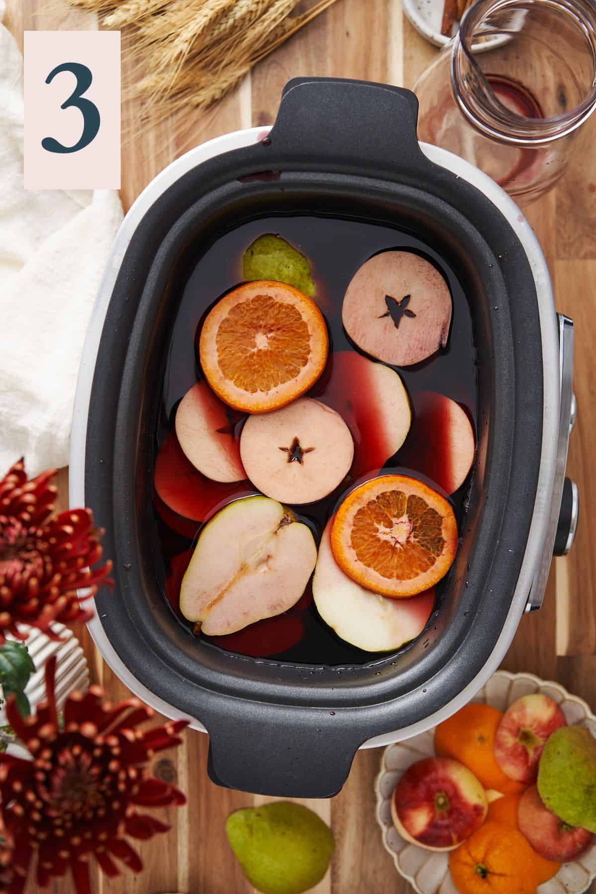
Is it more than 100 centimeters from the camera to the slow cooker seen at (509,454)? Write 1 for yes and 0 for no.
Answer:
0
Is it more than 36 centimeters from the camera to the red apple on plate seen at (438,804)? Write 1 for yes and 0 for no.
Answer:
1
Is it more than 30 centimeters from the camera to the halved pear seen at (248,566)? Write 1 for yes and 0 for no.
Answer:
1
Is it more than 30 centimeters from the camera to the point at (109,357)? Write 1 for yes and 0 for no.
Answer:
1
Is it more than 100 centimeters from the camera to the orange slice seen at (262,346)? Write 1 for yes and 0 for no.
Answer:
0
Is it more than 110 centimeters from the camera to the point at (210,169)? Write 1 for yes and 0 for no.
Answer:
0
